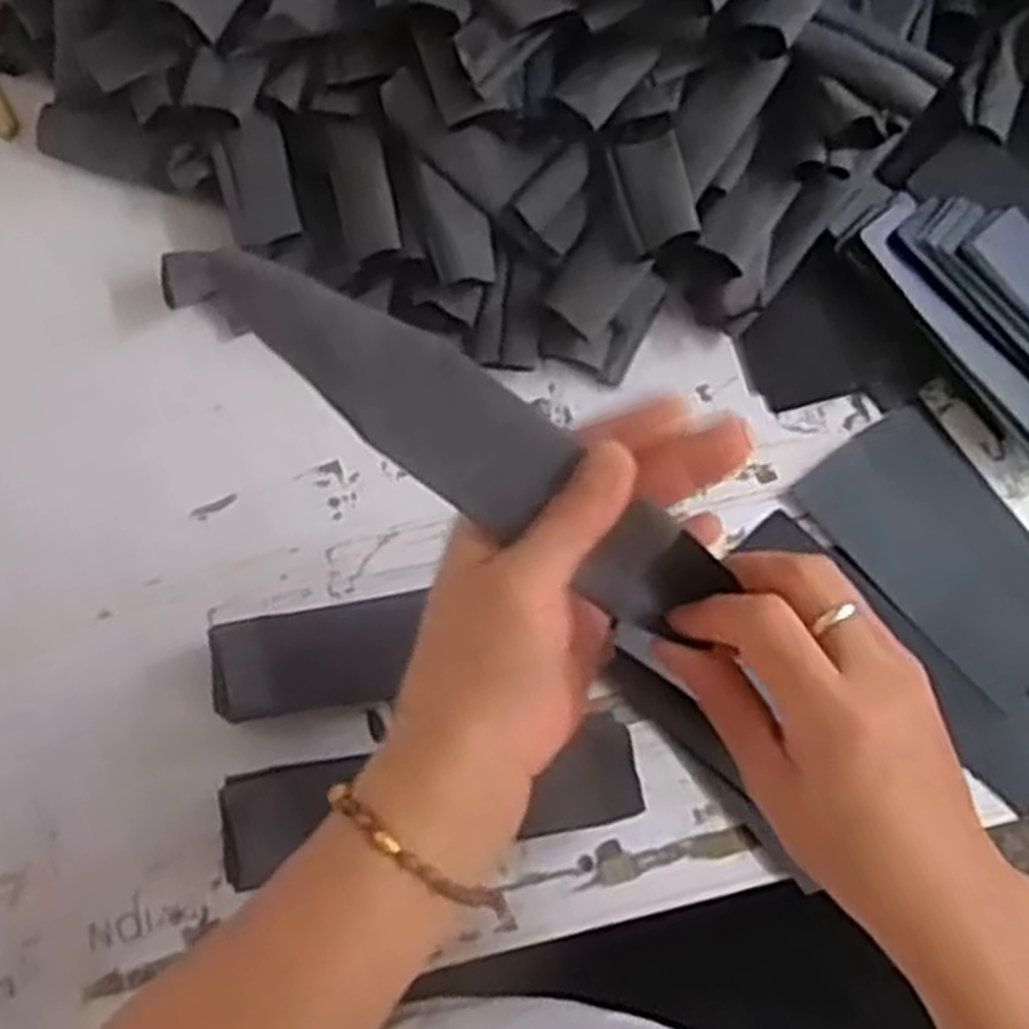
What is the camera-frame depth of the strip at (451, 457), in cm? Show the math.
Edges: (216, 249), (693, 606)
Physical span across the view ≈ 20.7 cm
Apparent span = √((693 - 216)² + (606 - 249)²) = 596 px
Focal length ≈ 1100 px
Depth = focal length · physical span / apparent span = 1100 · 20.7 / 596 = 38.2 cm
